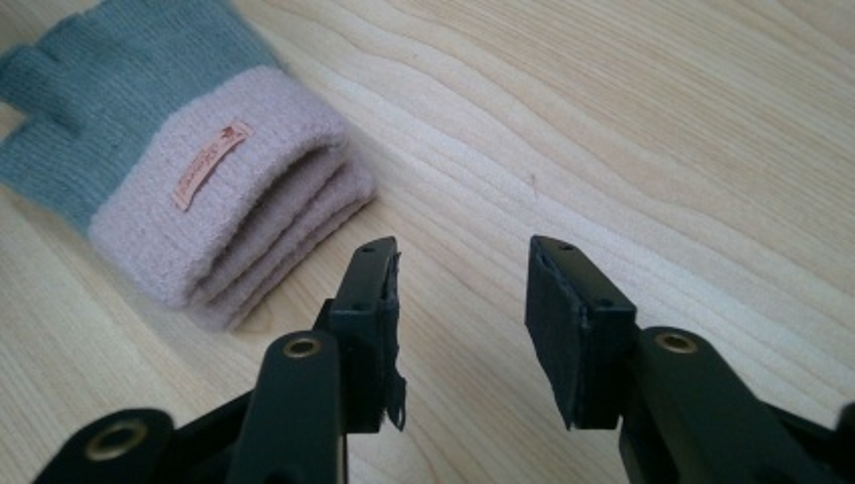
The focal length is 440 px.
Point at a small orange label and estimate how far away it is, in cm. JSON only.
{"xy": [236, 132], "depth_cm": 13.4}
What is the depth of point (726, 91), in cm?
16.9
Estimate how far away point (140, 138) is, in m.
0.160
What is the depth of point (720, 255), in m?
0.147
